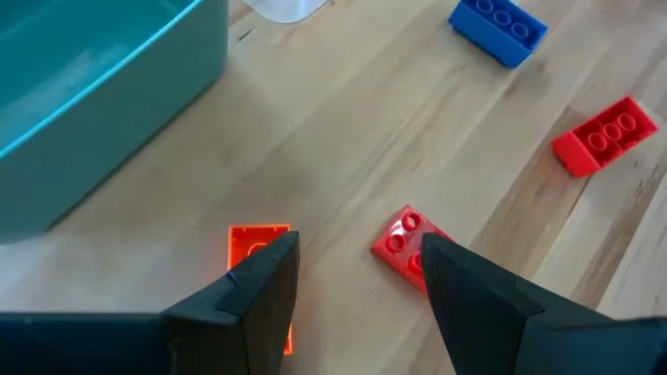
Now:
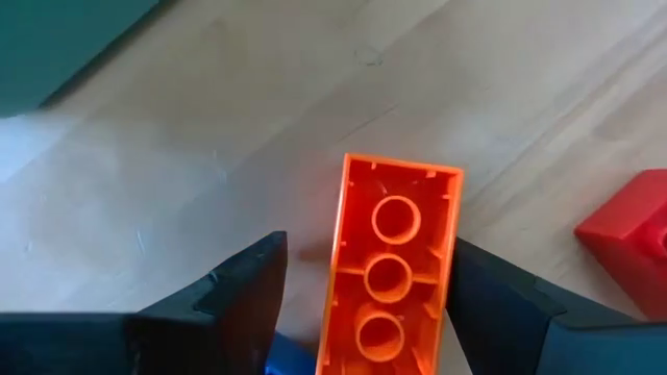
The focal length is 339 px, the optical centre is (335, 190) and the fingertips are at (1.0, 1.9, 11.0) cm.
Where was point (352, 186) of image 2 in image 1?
[235, 241]
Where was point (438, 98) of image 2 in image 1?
[281, 192]
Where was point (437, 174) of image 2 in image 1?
[277, 228]
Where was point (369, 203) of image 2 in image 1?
[241, 249]
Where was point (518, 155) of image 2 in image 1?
[332, 213]
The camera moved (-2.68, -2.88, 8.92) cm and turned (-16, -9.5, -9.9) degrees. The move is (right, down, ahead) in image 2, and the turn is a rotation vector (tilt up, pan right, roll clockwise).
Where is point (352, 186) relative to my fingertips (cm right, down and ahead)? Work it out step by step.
Match in image 1: (235, 241)
Lens distortion: small
With the camera's turn undone = (235, 241) rotated by (16, 9.5, 9.9) degrees = (295, 133)
Shift in x = 295 - 352 = -57 px
Pixels from centre = 295 - 335 = -40 px
Depth = (focal length × move right - pixels from centre × move ahead) / shift = (339 × (-2.68) - (-40) × 8.92) / (-57) = (-908.52 - (-356.8)) / (-57) = -551.72 / (-57) = 9.7 cm
Right of the camera = (x - centre x) × depth / focal length = (352 - 335) × 9.7 / 339 = 0.5 cm
Down from the camera = (y - centre y) × depth / focal length = (186 - 190) × 9.7 / 339 = -0.1 cm
From the fingertips = (right, down, depth) - fingertips = (0.5, -0.1, 9.7) - (1.0, 1.9, 11.0) = (-0.5, -2.0, -1.3) cm
If I closed now, would that point be between the fingertips? no
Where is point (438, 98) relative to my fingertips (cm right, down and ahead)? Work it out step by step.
Match in image 1: (281, 192)
Lens distortion: small
With the camera's turn undone = (281, 192) rotated by (16, 9.5, 9.9) degrees = (346, 91)
Shift in x = 346 - 438 = -92 px
Pixels from centre = 346 - 335 = 11 px
Depth = (focal length × move right - pixels from centre × move ahead) / shift = (339 × (-2.68) - 11 × 8.92) / (-92) = (-908.52 - 98.12) / (-92) = -1006.64 / (-92) = 10.9 cm
Right of the camera = (x - centre x) × depth / focal length = (438 - 335) × 10.9 / 339 = 3.3 cm
Down from the camera = (y - centre y) × depth / focal length = (98 - 190) × 10.9 / 339 = -3.0 cm
From the fingertips = (right, down, depth) - fingertips = (3.3, -3.0, 10.9) - (1.0, 1.9, 11.0) = (2.3, -4.9, -0.1) cm
If I closed now, would that point be between the fingertips? no
